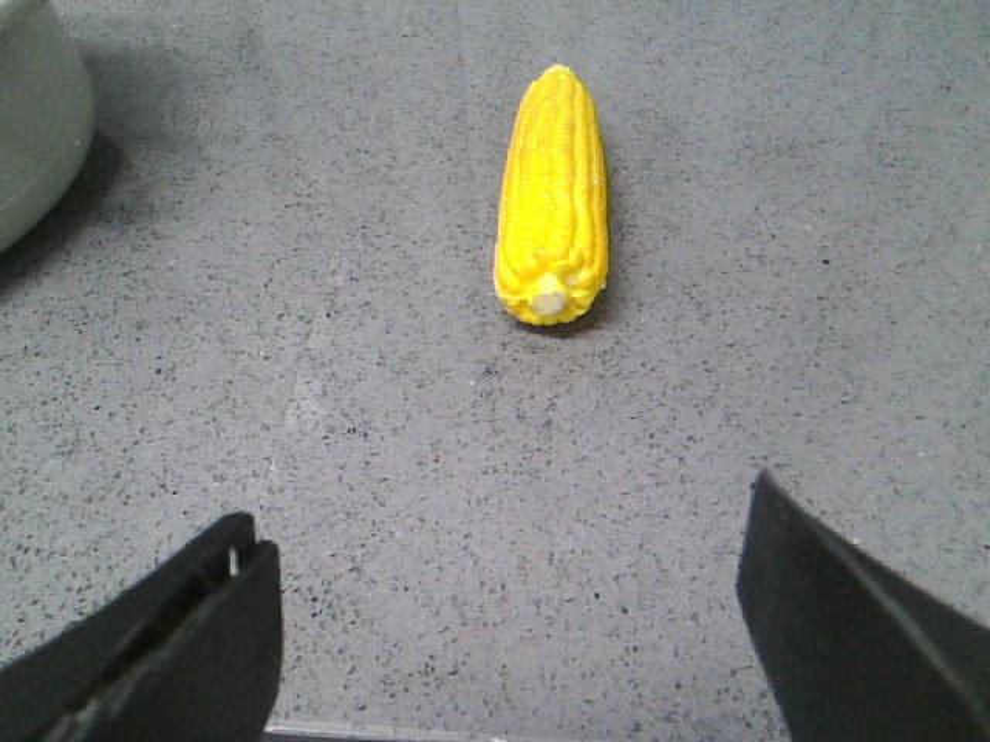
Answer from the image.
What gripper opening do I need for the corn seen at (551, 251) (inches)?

1.8 inches

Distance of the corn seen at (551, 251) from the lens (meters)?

0.309 meters

